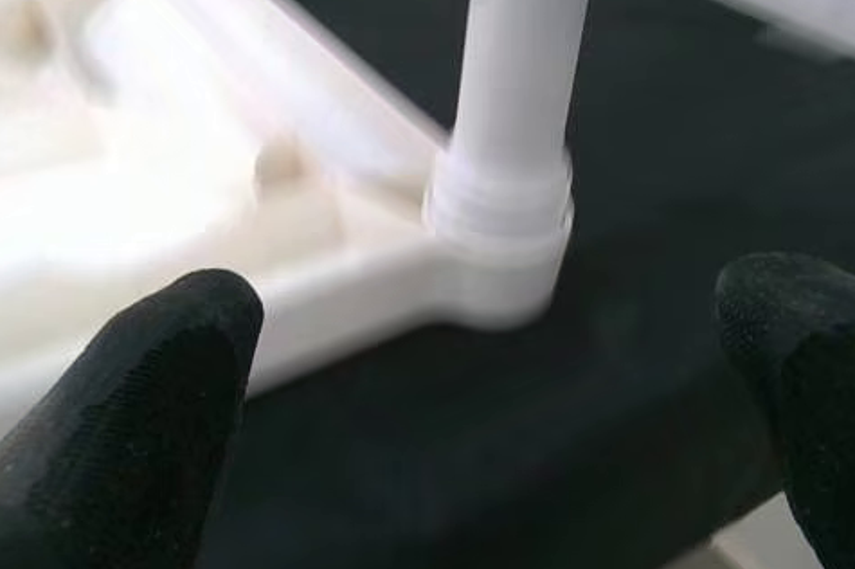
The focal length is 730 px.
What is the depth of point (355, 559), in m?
0.191
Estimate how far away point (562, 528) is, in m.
0.219
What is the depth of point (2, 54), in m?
0.365
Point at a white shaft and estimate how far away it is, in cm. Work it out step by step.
Pixel: (501, 186)
Endpoints: (466, 43), (577, 57)
Apparent size = √((577 - 466)² + (57 - 43)²) = 112 px
True size ≈ 3.2 cm
Depth = focal length × true size / apparent size = 730 × 3.2 / 112 = 20.9 cm
